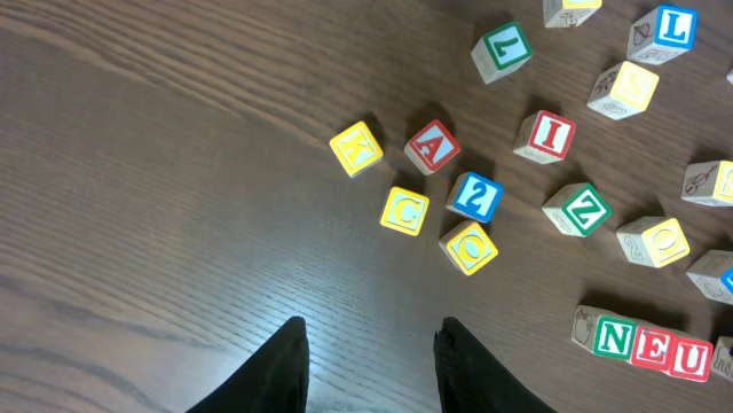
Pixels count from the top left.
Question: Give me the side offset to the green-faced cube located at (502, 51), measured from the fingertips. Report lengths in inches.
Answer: 3.9 inches right, approximately.

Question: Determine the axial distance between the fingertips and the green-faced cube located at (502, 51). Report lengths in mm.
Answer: Approximately 228 millimetres.

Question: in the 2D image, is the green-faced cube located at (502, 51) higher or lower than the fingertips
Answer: In the 2D image, the green-faced cube located at (502, 51) appears higher than the fingertips.

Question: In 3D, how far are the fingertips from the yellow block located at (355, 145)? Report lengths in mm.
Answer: 195 millimetres, roughly.

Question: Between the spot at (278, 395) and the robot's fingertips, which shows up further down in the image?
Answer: The spot at (278, 395) is further down in the image.

